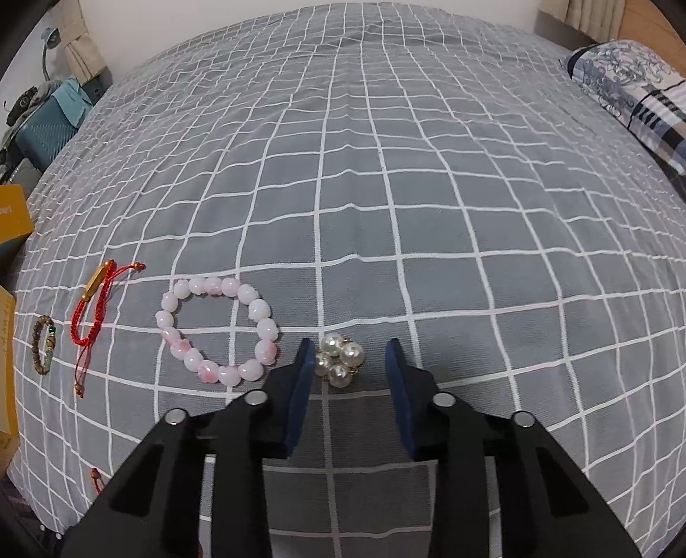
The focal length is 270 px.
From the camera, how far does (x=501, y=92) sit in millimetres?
298

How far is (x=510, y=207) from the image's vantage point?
0.17 m

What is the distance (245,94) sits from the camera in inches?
13.00

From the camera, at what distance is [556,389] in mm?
107

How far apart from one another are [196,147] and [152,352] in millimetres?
234

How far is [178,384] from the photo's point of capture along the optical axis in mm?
123

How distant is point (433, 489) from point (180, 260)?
20.0 centimetres

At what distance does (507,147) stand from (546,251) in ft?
0.43

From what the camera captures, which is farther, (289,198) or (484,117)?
(484,117)

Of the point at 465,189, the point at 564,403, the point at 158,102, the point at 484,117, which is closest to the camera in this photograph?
the point at 564,403

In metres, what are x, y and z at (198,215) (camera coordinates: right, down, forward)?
(-0.110, -0.048, 0.184)

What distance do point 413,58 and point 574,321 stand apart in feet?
1.68

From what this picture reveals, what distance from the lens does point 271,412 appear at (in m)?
0.07

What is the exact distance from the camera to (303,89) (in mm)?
312

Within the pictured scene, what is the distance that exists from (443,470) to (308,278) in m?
0.12

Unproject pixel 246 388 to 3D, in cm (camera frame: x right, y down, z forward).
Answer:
(-4.9, 5.4, 12.3)

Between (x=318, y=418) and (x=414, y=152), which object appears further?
(x=414, y=152)

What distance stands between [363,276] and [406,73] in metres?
0.39

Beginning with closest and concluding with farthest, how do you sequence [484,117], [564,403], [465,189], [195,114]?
[564,403] < [465,189] < [484,117] < [195,114]

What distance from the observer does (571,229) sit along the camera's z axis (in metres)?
0.15

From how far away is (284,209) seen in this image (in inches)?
6.96

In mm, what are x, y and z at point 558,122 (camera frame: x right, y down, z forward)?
(307, -229, 250)

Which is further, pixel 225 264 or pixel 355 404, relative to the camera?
pixel 225 264
